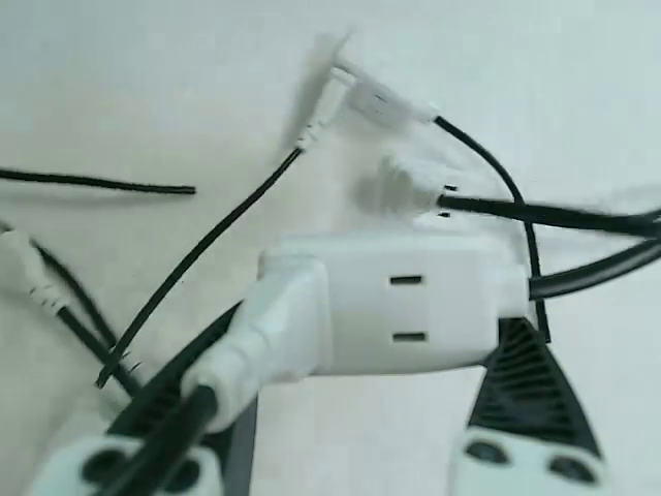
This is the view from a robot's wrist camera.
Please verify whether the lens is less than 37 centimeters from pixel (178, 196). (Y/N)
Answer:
Y
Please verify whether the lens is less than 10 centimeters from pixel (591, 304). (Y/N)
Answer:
N
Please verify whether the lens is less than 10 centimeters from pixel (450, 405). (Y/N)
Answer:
N
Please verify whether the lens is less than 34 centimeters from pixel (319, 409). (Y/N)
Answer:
Y
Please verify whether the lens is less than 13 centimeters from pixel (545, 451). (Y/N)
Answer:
Y
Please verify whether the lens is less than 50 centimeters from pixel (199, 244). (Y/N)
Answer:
Y
